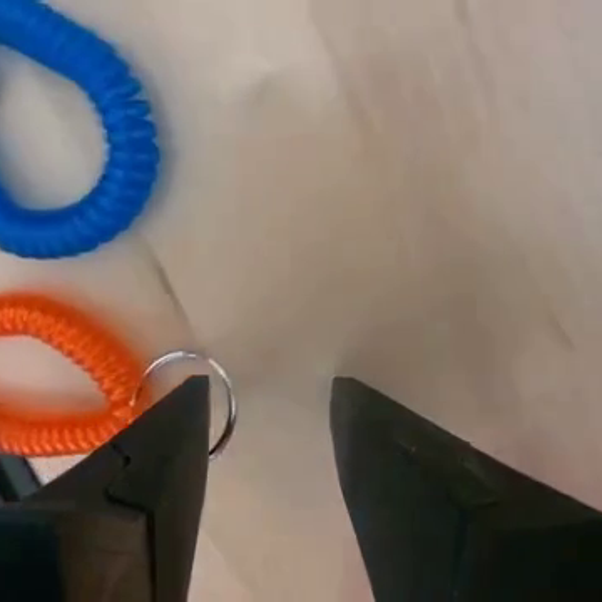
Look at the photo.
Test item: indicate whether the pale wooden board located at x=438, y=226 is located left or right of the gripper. Right.
